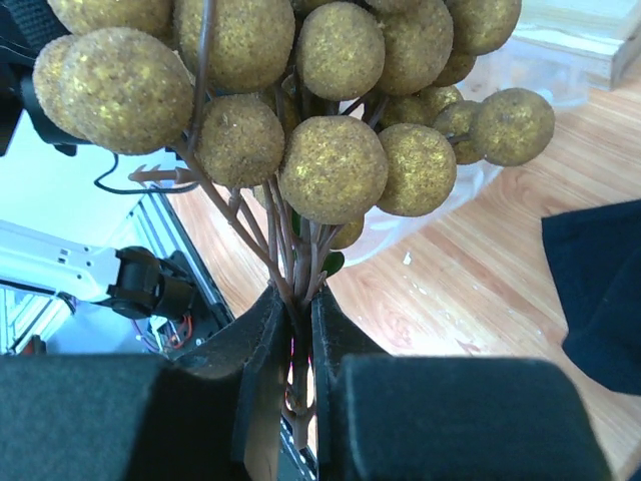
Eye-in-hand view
What's the z-distance of point (261, 372) from the camera?
=> 66 millimetres.
depth check: point (223, 272) beyond point (548, 212)? (Y/N)
=> Y.
Work out whether point (182, 22) or point (224, 418) is the more distant one.
=> Point (182, 22).
is point (98, 300) further away than 220 millimetres from cam
(Y/N)
=> Y.
What depth does the camera see point (338, 343) at?
=> 85 millimetres.
